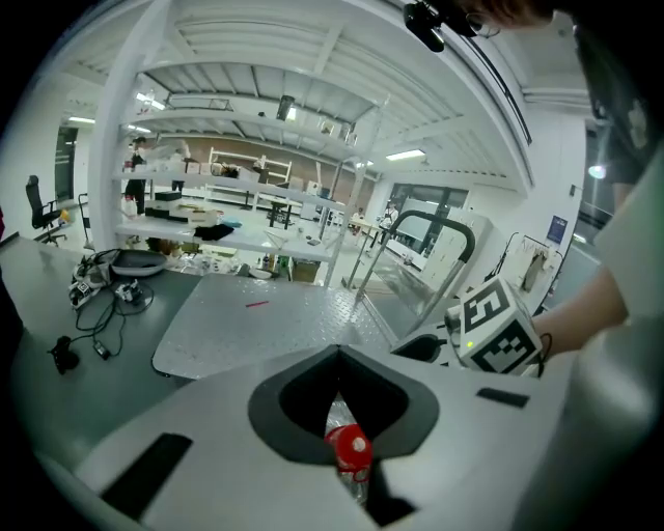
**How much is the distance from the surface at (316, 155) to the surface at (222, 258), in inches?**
56.5 inches

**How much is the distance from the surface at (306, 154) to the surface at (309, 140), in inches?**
13.4 inches

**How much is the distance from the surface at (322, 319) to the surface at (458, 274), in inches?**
127.4 inches

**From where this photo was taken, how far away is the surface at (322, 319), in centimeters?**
78.4 centimeters

